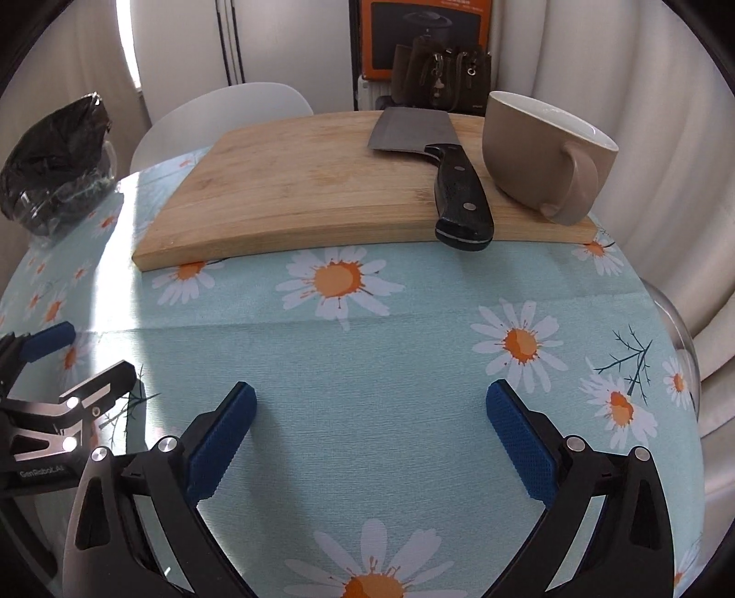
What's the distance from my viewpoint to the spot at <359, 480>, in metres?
0.094
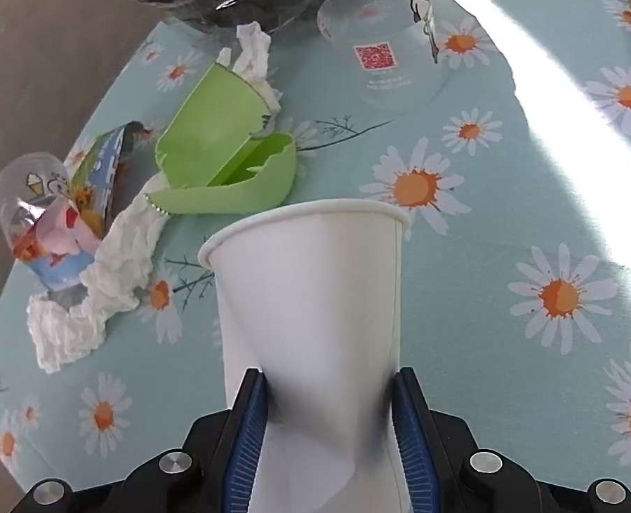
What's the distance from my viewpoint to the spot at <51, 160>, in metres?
0.317
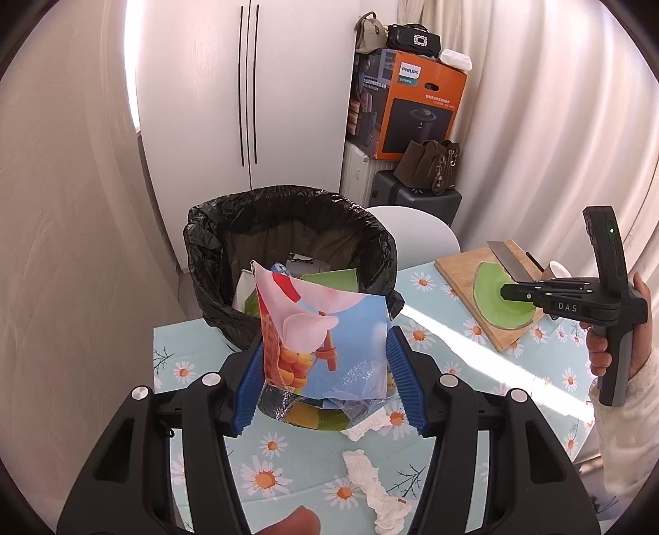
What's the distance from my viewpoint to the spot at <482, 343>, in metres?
0.405
